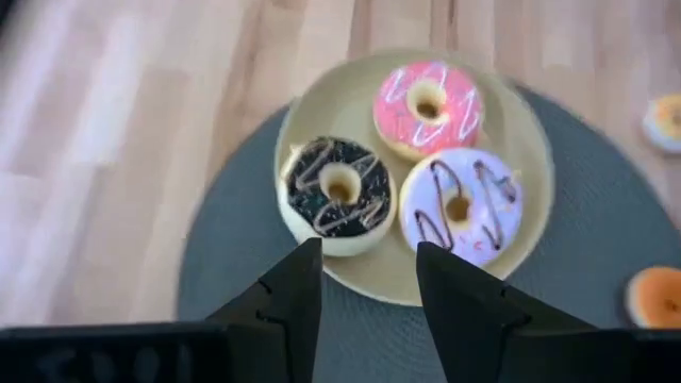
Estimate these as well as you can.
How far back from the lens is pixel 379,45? 30.6 cm.
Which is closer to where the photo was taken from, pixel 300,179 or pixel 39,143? Pixel 300,179.
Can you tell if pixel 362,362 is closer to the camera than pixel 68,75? Yes.
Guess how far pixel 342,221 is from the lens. 21.5 cm.
